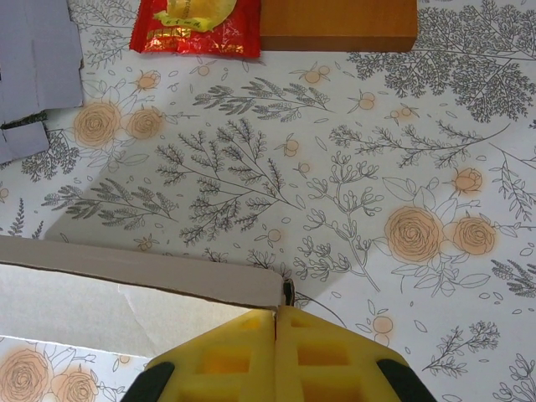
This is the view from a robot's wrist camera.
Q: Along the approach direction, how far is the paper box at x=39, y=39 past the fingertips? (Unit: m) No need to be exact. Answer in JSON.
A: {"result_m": 0.24}
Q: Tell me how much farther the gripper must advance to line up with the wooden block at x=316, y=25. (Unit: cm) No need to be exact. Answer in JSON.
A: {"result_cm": 21}
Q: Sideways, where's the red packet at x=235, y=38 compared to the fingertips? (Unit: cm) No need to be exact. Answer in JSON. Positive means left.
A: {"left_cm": 3}
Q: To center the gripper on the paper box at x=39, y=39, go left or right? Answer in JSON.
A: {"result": "left"}
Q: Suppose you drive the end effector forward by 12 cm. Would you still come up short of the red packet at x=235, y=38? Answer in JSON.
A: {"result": true}
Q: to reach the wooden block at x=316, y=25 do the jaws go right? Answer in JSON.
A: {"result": true}
